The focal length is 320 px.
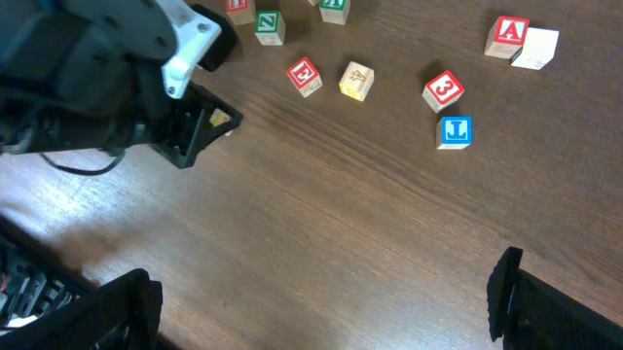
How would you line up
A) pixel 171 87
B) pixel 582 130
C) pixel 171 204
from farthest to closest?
pixel 171 204 > pixel 582 130 > pixel 171 87

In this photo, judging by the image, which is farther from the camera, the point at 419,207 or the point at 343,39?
the point at 343,39

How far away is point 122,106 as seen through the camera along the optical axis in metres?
0.200

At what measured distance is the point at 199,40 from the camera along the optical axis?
9.38 inches

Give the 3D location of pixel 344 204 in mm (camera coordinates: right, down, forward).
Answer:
(43, 37, 385)

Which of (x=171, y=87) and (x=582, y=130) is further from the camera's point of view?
(x=582, y=130)

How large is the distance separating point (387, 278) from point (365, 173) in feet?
0.412

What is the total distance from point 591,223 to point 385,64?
0.934ft

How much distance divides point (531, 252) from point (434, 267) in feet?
0.336

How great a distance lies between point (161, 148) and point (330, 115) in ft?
0.681

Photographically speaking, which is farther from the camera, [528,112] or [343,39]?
[343,39]

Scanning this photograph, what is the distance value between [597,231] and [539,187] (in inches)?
2.75

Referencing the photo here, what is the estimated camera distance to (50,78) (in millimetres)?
160

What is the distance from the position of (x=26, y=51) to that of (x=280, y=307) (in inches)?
13.45

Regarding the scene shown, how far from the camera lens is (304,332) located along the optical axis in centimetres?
37.8

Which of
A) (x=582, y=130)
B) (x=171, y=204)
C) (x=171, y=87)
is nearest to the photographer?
(x=171, y=87)

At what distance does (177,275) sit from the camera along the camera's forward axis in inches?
16.45

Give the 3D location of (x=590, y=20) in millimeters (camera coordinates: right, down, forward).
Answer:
(320, -174, 356)

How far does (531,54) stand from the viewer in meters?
0.339

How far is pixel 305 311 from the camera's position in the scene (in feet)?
1.249

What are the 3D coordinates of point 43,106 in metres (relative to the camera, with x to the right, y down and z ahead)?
(-0.145, -0.037, 0.171)

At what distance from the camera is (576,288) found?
0.328 m

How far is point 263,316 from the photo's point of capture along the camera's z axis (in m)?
0.390
